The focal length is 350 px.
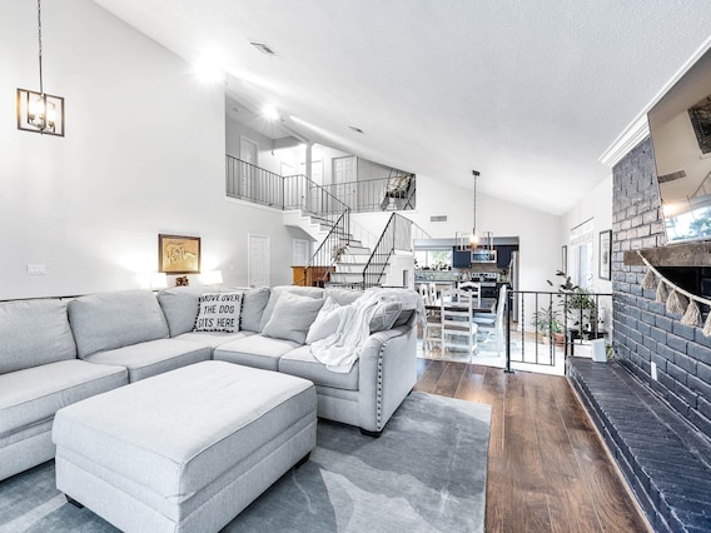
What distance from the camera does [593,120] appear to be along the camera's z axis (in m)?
2.54

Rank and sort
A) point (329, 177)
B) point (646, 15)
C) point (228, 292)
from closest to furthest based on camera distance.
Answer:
1. point (646, 15)
2. point (228, 292)
3. point (329, 177)

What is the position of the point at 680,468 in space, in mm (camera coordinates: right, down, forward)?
(1498, 935, 1689)

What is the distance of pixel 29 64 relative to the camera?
3.94m

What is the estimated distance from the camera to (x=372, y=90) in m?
3.36

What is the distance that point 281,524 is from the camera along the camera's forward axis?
5.31 ft

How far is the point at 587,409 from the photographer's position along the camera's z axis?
285 cm

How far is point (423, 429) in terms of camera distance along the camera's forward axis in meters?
2.57

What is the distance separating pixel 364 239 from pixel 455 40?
7449mm

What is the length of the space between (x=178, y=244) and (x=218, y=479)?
195 inches

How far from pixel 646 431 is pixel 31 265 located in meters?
5.82

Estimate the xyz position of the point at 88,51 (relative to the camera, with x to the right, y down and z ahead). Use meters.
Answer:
(-3.51, -2.81, 4.49)

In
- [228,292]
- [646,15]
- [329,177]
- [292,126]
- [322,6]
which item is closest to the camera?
[646,15]

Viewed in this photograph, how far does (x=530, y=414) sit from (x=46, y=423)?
11.0ft

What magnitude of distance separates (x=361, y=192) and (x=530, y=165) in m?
6.18

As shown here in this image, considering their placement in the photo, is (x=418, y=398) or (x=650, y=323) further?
(x=418, y=398)

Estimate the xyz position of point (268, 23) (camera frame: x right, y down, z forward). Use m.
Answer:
(-0.78, -2.16, 3.10)

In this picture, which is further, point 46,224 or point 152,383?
point 46,224

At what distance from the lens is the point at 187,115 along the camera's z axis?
5.82 meters

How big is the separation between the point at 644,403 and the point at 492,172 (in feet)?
12.8

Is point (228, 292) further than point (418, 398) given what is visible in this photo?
Yes

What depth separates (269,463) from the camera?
1.77 m

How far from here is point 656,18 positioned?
1412 mm
